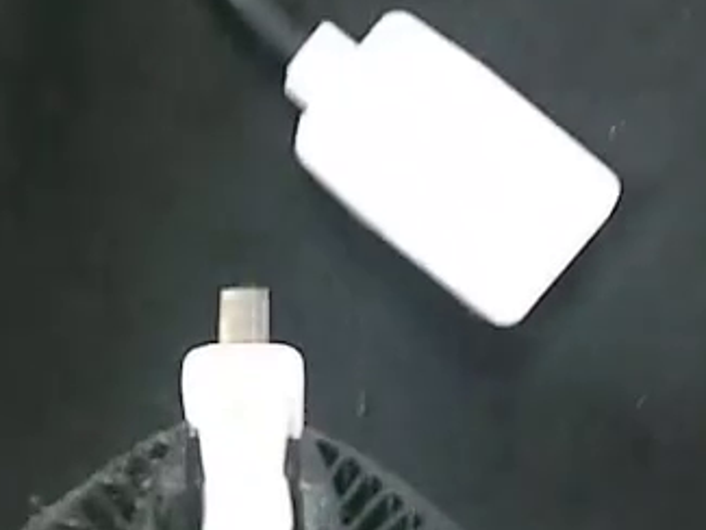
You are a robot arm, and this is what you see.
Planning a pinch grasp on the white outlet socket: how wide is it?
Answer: 32 mm
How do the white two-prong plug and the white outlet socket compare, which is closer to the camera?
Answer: The white two-prong plug
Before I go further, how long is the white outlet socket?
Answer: 57 mm
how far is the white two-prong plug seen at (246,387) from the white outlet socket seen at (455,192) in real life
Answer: 54 mm
